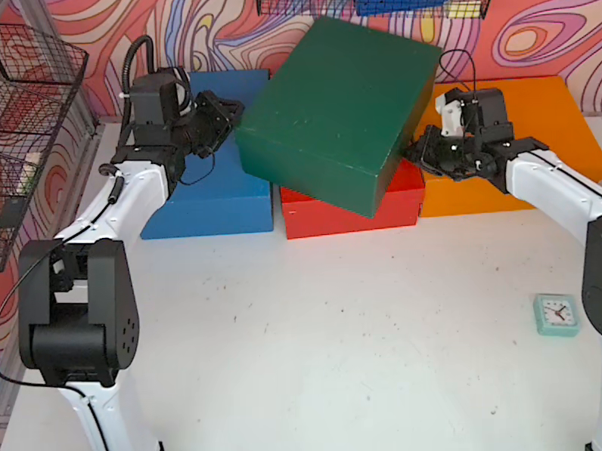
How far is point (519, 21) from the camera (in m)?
1.091
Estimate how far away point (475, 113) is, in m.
0.804
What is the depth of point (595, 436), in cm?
66.7
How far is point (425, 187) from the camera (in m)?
0.989
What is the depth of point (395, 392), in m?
0.862
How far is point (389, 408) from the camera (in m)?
0.841
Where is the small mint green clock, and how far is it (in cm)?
(557, 319), 91.1 cm
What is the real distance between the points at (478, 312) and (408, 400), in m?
0.194
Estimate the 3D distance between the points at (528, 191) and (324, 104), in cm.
36.5
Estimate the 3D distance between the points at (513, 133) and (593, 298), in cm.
28.7
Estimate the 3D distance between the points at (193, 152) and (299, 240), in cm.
30.5
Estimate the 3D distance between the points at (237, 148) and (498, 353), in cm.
54.3
